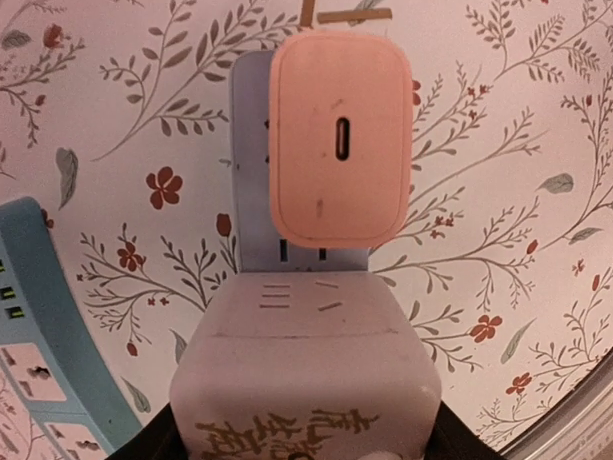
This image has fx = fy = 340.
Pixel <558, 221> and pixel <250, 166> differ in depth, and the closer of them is pixel <250, 166>.
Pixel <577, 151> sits 13.5 centimetres from the camera.
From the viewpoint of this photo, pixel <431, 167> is 13.4 centimetres away.
